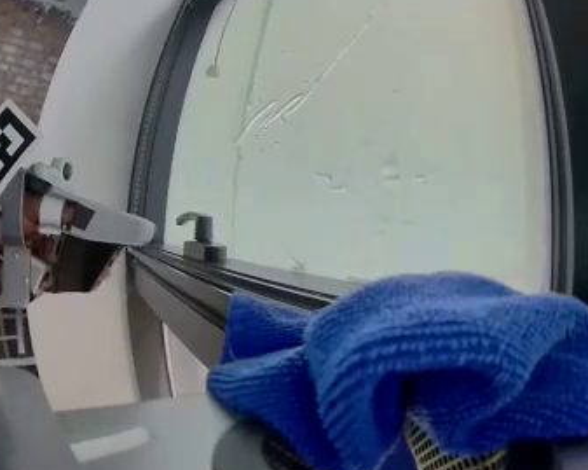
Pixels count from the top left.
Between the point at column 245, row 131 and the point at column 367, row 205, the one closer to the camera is the point at column 367, row 205.
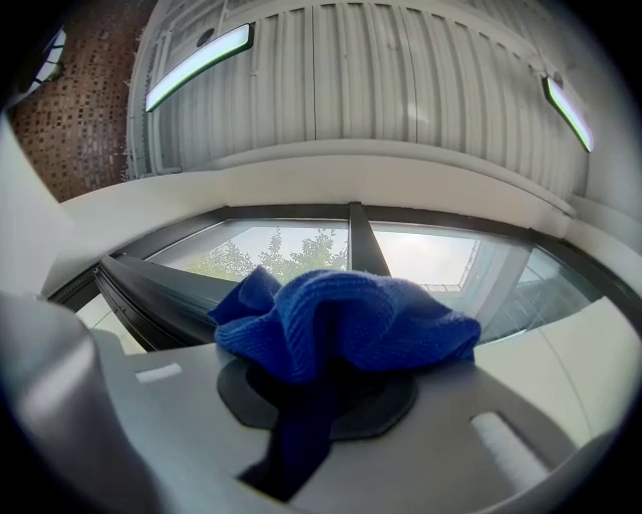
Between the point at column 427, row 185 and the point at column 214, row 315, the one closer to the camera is the point at column 214, row 315.
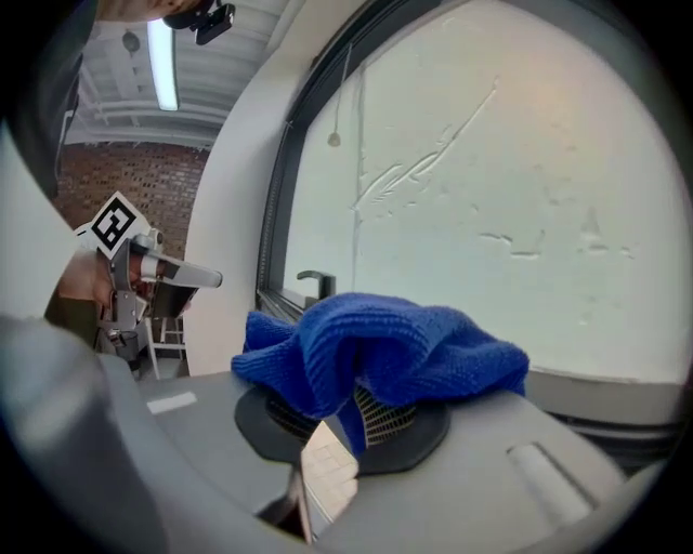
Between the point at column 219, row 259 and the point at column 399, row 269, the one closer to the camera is the point at column 399, row 269.
